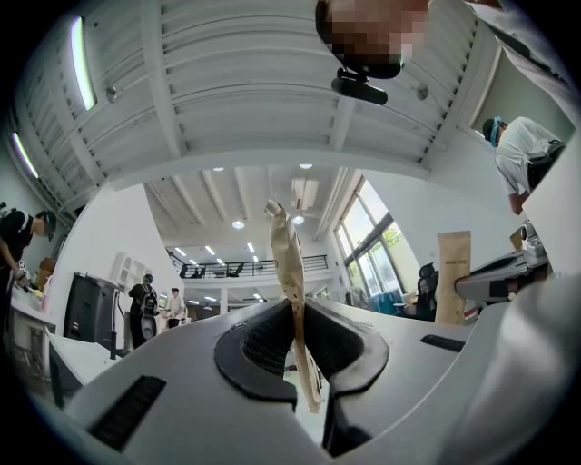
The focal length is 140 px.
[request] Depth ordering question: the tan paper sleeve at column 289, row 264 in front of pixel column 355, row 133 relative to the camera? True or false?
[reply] True
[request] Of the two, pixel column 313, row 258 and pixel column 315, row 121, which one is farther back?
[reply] Pixel column 313, row 258
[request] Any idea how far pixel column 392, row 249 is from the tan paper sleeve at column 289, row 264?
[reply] 4.05 meters
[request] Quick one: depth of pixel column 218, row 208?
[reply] 5.90 meters
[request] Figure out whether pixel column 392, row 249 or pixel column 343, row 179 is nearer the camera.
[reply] Pixel column 392, row 249
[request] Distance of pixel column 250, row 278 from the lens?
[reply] 5.75 meters
